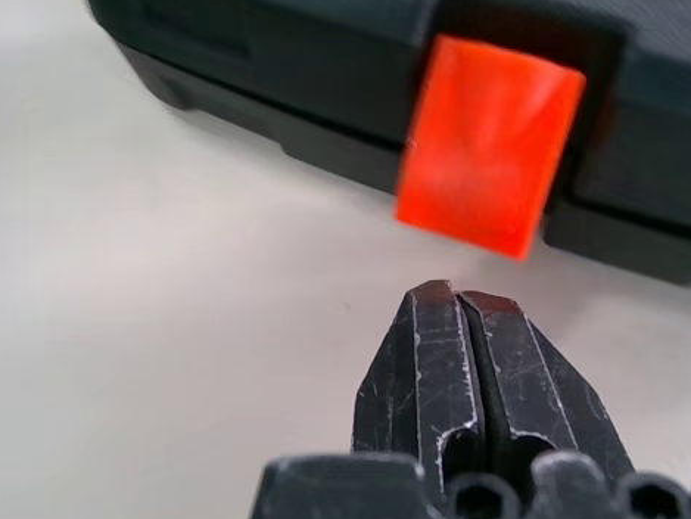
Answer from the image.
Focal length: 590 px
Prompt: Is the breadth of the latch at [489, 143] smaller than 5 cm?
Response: Yes.

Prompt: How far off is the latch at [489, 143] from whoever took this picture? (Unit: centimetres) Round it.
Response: 11 cm.

